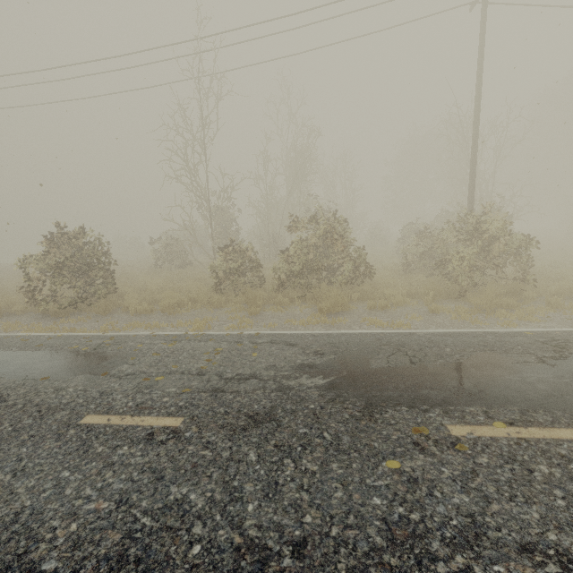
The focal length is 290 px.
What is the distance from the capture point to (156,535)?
99.2 inches

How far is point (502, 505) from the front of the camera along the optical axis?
2.61 m

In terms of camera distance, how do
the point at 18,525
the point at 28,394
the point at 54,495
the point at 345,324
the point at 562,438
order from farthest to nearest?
the point at 345,324, the point at 28,394, the point at 562,438, the point at 54,495, the point at 18,525

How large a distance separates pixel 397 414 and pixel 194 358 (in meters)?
4.01

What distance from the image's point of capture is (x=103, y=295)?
11.7 meters

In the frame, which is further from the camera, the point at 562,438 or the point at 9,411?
the point at 9,411

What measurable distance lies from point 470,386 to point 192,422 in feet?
13.7

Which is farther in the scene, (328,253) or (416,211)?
(416,211)

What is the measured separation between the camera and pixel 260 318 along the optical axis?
909 centimetres

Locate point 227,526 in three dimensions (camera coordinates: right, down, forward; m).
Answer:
(-0.52, 2.15, 2.56)

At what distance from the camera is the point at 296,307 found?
32.9 ft

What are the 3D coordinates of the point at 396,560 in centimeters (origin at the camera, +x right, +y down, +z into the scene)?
(86, 215, 224)

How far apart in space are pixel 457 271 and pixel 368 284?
9.73 feet

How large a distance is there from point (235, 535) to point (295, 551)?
0.54 meters

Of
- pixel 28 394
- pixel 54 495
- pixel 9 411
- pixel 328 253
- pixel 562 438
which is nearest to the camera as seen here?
pixel 54 495

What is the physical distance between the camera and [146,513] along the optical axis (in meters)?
2.72

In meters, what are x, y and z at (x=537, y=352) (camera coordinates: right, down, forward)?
(4.78, 1.25, 5.46)

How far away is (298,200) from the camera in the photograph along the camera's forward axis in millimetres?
19625

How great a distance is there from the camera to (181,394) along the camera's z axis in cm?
463

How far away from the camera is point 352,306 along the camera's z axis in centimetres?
964

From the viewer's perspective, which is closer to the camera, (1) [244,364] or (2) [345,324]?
(1) [244,364]

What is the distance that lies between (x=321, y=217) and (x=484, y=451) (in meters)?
9.33
